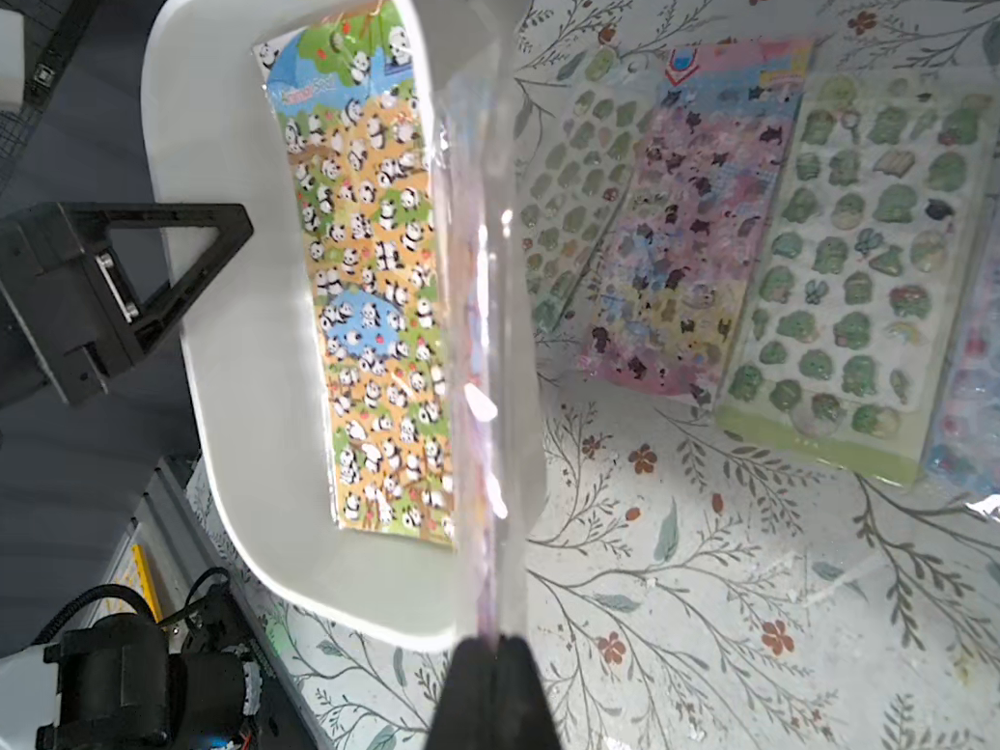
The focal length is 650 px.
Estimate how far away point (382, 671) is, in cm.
44.7
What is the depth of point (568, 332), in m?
0.439
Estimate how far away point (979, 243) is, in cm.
30.3
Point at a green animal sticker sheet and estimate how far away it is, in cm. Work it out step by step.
Pixel: (853, 295)
Edge pixels: (814, 457), (910, 71)
Apparent span = sqrt((910 - 814)^2 + (457 - 71)^2) = 398 px
True span: about 19.8 cm
Depth = focal length * true span / apparent span = 650 * 19.8 / 398 = 32.3 cm
